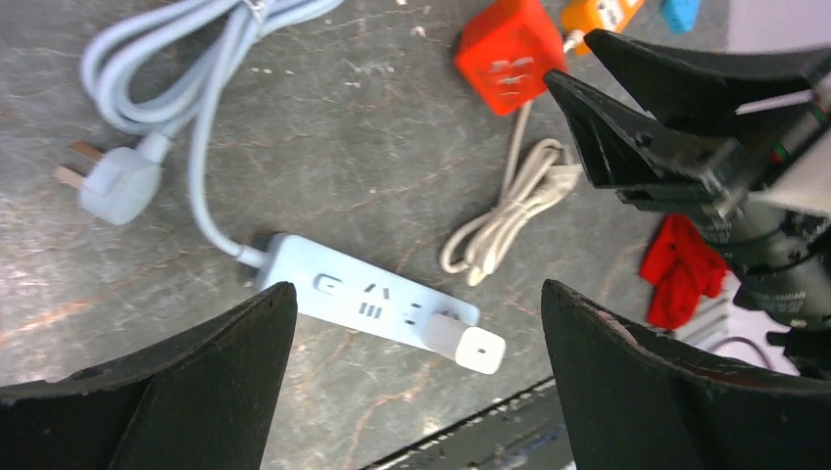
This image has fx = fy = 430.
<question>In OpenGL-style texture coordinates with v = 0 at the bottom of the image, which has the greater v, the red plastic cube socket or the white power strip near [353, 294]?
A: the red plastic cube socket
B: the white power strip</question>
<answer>A</answer>
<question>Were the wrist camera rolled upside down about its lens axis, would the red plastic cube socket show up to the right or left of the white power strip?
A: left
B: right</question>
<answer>A</answer>
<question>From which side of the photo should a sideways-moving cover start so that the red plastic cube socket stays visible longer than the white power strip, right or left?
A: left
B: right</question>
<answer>A</answer>
